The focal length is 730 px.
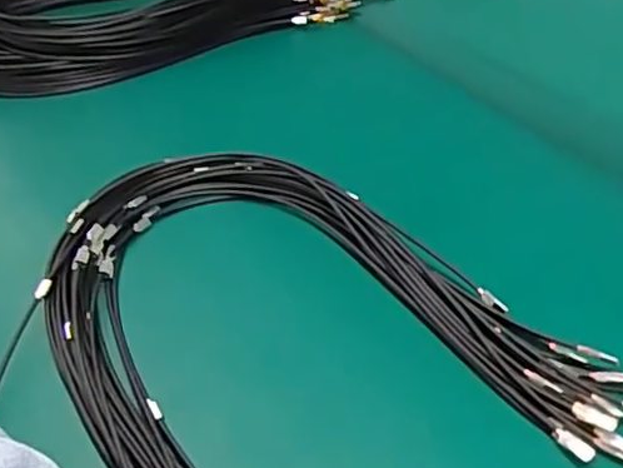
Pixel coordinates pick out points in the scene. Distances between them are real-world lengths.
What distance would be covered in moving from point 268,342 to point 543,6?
2.580 ft

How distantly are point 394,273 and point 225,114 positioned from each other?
14.88 inches

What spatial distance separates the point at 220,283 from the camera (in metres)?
0.59

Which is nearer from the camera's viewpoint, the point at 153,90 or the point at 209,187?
the point at 209,187

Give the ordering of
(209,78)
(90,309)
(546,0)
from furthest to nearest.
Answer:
1. (546,0)
2. (209,78)
3. (90,309)

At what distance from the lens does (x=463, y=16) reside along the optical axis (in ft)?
3.53

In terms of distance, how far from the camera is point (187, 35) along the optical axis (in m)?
0.82

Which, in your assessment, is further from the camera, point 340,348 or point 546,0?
point 546,0

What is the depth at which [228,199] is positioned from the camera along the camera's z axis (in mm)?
619

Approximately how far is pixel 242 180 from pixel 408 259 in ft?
0.55

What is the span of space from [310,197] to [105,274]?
6.85 inches

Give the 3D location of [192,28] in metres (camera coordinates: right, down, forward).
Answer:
(-0.137, -0.235, 0.823)

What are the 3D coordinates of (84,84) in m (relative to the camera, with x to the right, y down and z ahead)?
(-0.245, -0.161, 0.776)

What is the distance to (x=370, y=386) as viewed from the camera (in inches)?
20.37

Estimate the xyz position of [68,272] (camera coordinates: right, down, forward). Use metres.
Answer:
(-0.179, 0.028, 0.534)

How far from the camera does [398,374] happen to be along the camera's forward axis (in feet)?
1.68

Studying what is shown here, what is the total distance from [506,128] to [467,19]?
0.37 meters

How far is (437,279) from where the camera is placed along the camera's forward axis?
1.710ft

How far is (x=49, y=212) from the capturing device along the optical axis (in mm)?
649

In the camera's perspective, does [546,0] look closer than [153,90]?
No

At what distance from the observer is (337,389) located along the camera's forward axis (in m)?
0.53

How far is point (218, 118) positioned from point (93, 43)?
0.518 feet

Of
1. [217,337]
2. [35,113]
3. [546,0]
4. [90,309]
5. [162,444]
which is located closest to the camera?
[162,444]
